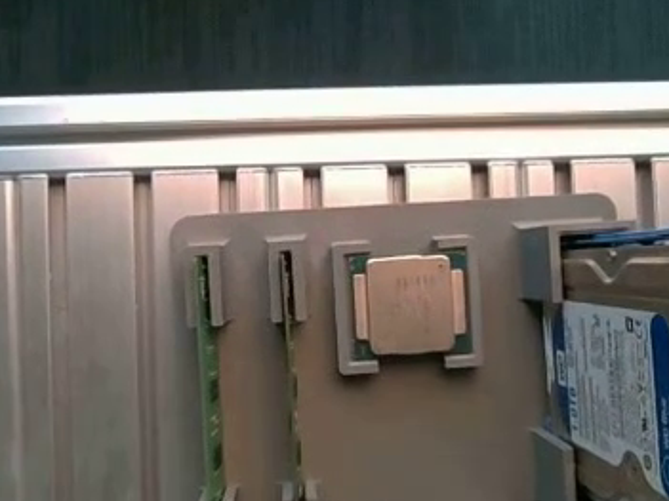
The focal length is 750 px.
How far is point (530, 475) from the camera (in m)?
0.346
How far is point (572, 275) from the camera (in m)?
0.305
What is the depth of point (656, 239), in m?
0.253
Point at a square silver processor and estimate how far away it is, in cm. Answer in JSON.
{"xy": [412, 307], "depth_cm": 33.3}
